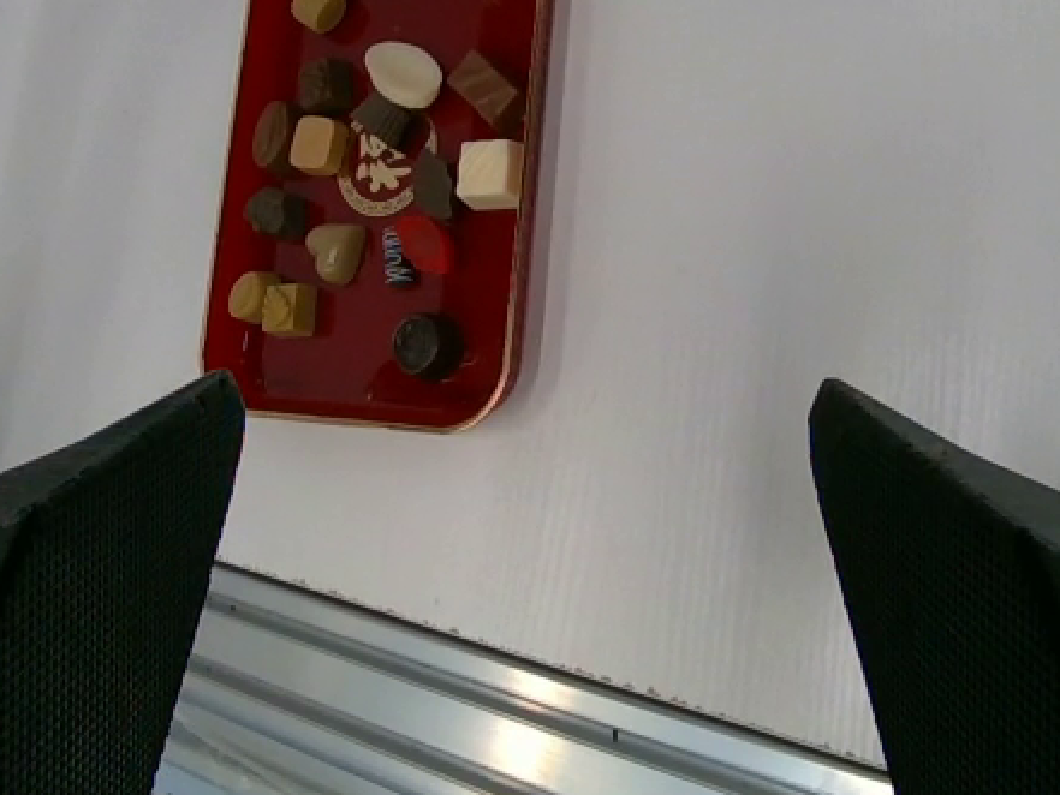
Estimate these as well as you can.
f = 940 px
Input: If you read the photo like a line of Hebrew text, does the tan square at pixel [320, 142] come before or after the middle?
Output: after
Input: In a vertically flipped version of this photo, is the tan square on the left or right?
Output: left
